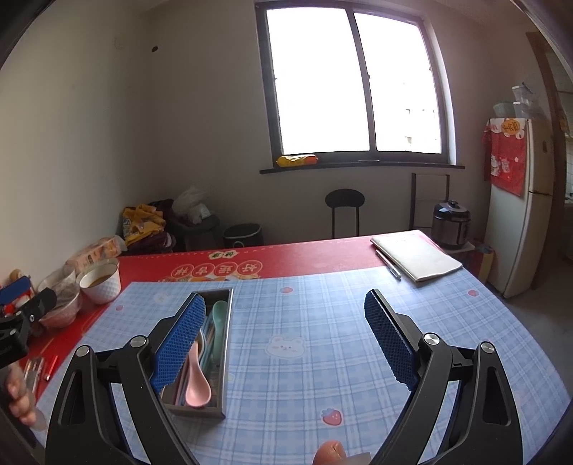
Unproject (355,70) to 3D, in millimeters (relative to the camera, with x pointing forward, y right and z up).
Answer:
(1190, 519, 1199)

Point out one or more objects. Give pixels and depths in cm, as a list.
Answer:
- pink spoon (199, 382): 24.2 cm

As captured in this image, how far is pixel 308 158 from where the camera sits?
129.9 cm

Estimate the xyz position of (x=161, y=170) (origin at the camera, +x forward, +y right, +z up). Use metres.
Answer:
(1.348, -0.858, 0.479)

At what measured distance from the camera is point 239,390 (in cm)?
26.4

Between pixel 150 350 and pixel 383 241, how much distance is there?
677mm

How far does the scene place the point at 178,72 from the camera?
1.103m

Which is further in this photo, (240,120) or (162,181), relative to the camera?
(162,181)

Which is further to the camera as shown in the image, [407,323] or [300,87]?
[300,87]

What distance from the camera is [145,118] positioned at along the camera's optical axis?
119.0 cm

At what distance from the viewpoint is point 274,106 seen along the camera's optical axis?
4.208ft

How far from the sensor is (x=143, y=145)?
120.5 centimetres

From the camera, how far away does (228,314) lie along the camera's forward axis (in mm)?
378

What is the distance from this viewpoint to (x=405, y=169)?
1.306 m

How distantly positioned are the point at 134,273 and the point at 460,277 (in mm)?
991

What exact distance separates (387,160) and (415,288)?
121.4 cm

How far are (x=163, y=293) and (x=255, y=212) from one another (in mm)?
978

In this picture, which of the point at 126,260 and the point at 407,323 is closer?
the point at 407,323
